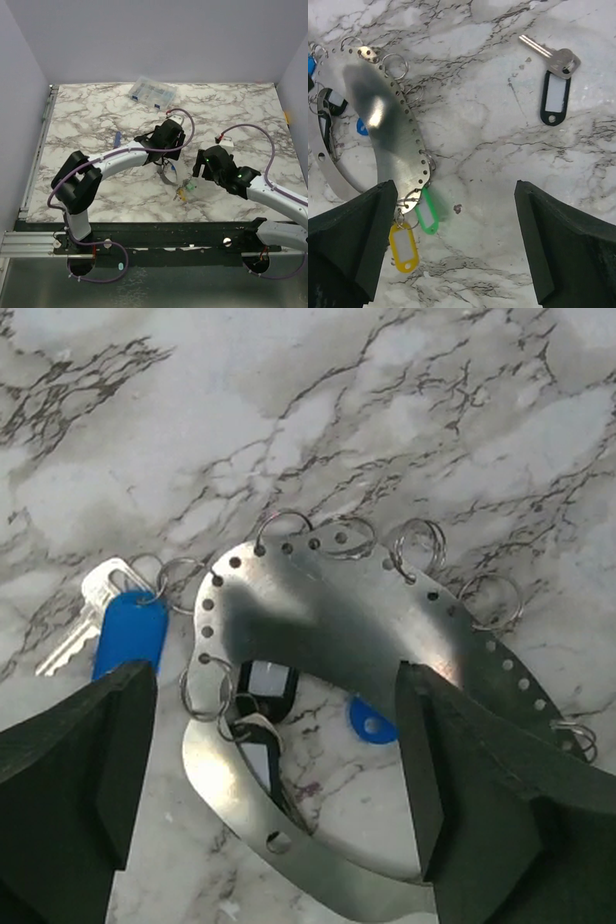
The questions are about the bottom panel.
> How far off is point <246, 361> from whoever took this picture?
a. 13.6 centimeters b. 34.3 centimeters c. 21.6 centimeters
c
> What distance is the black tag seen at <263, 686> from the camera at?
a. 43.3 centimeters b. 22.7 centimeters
b
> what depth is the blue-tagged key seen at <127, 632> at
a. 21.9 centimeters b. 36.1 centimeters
a
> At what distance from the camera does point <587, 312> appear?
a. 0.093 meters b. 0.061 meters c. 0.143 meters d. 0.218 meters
d
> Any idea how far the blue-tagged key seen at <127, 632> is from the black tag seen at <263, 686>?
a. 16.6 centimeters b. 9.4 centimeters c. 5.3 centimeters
c
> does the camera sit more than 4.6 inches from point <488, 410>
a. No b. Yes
b
